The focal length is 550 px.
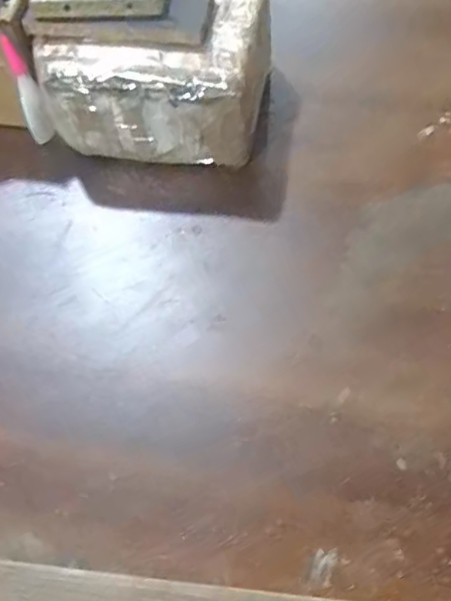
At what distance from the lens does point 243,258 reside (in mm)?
571

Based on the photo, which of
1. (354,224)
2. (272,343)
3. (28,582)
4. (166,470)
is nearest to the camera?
(28,582)

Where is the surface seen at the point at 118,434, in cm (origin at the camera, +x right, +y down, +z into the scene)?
(-9.5, 12.1, 48.0)

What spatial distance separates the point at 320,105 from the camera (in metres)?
0.674

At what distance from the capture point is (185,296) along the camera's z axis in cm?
55.7

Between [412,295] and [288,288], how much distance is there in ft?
0.393

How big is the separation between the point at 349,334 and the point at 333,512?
0.555 ft

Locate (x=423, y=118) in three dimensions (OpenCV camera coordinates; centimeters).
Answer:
(22.6, -20.0, 65.5)

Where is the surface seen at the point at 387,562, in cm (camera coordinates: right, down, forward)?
(12.7, 20.5, 39.7)

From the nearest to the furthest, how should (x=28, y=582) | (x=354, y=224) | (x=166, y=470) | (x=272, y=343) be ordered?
(x=28, y=582)
(x=166, y=470)
(x=272, y=343)
(x=354, y=224)

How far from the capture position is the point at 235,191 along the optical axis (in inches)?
24.76

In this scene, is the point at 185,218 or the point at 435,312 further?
the point at 185,218

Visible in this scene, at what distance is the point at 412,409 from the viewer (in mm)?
467

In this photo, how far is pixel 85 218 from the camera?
62.3cm

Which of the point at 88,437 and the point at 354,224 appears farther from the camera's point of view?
the point at 354,224

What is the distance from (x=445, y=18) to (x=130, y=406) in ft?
2.171

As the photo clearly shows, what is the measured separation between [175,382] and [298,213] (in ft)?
0.741

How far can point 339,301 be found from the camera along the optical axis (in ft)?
1.760

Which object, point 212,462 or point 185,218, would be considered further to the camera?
point 185,218

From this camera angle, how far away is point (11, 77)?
26.34 inches

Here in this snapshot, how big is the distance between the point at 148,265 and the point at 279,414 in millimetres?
213

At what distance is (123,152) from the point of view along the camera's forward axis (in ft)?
2.123

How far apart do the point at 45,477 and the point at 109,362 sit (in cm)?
12.0
